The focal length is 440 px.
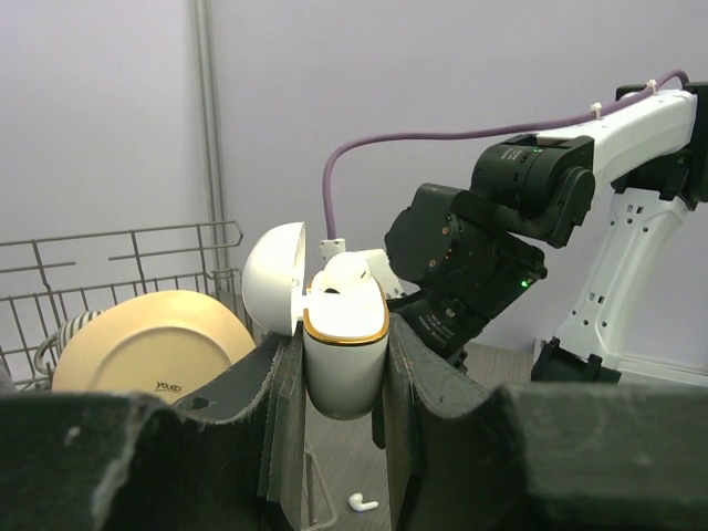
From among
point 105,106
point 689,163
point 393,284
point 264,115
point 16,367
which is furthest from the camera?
point 264,115

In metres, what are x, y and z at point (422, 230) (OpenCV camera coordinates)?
(0.042, -0.024, 0.277)

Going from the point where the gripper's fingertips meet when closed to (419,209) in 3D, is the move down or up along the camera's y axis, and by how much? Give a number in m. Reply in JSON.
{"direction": "up", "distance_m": 0.056}

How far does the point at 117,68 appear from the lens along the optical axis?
0.746 m

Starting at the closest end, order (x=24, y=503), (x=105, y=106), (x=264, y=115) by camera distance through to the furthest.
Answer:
(x=24, y=503)
(x=105, y=106)
(x=264, y=115)

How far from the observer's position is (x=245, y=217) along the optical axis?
0.987 metres

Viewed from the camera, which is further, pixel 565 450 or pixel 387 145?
pixel 387 145

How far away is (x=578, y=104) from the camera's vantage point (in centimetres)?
67.1

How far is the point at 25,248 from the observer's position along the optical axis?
2.153 feet

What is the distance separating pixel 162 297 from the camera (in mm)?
438

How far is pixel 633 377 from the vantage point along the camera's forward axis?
70.2cm

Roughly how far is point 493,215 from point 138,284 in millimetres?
755

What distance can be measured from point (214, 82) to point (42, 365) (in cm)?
63.8

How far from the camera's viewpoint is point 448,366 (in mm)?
95

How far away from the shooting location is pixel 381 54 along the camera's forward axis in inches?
30.16

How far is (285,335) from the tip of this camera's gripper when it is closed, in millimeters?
37

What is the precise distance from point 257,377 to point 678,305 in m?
0.827

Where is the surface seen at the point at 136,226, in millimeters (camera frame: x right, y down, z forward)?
(-420, -80, 829)

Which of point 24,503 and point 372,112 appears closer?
point 24,503

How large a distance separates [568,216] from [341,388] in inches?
9.81

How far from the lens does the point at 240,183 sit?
0.966 m

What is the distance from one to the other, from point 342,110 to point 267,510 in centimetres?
82.4

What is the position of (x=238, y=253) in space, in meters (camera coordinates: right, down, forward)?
(-0.276, -0.033, 1.027)

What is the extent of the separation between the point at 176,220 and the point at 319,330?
2.958 feet

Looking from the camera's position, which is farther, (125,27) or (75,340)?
(125,27)

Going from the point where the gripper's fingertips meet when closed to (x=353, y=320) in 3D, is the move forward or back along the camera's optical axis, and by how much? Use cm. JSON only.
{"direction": "back", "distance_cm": 4.1}

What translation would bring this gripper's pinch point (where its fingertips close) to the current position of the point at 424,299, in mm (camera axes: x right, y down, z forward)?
(59, 7, 199)
